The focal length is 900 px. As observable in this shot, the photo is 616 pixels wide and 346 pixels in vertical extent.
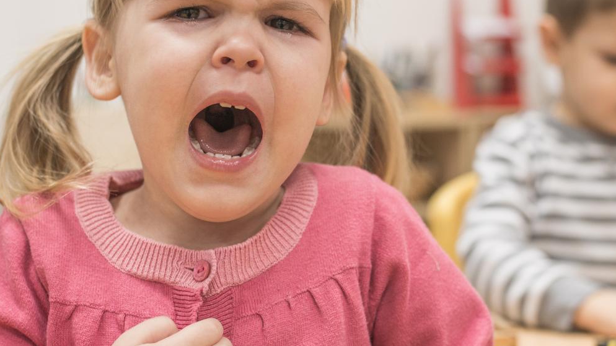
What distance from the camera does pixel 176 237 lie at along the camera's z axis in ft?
2.39

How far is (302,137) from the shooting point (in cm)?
68

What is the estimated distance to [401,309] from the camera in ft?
2.32

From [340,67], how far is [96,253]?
0.85 ft

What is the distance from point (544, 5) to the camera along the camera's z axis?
151cm

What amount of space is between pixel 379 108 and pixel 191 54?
254 millimetres

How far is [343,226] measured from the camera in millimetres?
718

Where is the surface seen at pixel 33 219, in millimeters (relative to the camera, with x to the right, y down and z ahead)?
(-207, 35, 702)

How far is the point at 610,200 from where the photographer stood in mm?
1357

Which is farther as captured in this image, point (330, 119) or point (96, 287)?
point (330, 119)

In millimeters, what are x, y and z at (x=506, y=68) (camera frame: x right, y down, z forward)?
(669, -353, 3005)

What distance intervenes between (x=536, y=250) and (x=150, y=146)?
2.33 feet

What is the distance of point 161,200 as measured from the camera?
0.74 meters

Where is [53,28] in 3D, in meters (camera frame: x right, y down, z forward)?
(-0.76, -0.43, 2.76)

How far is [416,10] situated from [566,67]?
178 cm

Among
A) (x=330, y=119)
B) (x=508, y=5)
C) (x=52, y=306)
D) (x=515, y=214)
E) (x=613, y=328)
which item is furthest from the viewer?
(x=508, y=5)

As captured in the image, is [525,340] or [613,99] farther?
[613,99]

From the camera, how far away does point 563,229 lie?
1343mm

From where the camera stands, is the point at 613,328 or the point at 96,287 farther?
the point at 613,328

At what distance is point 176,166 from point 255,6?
13 cm

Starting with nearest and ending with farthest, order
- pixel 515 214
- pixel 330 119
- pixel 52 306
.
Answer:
pixel 52 306
pixel 330 119
pixel 515 214

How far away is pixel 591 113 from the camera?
4.52 feet

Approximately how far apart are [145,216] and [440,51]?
8.40 ft
